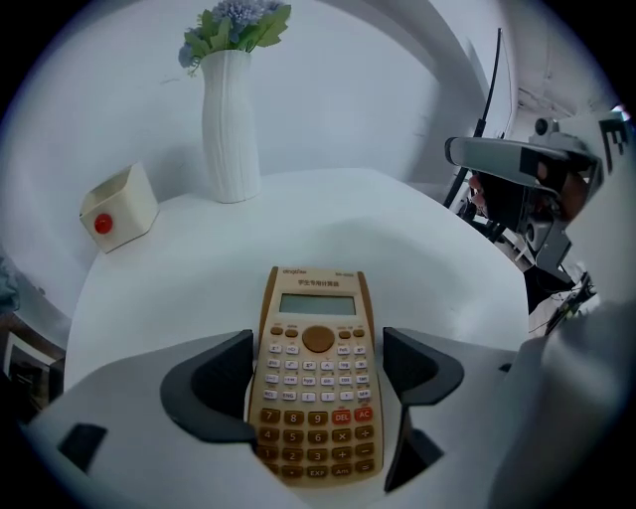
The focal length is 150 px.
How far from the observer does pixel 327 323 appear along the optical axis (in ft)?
0.247

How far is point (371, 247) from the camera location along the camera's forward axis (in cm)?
18.5

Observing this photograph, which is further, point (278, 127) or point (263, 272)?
point (278, 127)

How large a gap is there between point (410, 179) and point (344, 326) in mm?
1165

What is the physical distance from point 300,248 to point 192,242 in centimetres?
15.4

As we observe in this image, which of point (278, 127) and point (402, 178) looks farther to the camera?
point (402, 178)

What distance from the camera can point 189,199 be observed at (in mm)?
256

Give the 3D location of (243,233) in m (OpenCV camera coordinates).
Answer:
(-0.100, -0.027, 0.187)

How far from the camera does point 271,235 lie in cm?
18.8

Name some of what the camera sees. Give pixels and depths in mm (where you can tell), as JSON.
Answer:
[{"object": "red button", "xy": [101, 223]}, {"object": "ribbed white vase", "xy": [232, 124], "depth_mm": 158}, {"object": "tan scientific calculator", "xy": [319, 377], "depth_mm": 57}, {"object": "small cream box", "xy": [120, 206]}]

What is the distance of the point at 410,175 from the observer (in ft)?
2.823

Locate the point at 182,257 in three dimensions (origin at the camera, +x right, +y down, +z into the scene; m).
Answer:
(-0.172, 0.006, 0.151)

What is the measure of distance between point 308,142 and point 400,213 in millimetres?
397

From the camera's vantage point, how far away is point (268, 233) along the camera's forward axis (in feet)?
0.624

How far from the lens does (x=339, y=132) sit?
463mm

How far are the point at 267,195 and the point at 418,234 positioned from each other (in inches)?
11.10

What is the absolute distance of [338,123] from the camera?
43.7 centimetres

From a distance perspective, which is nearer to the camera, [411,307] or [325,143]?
[411,307]
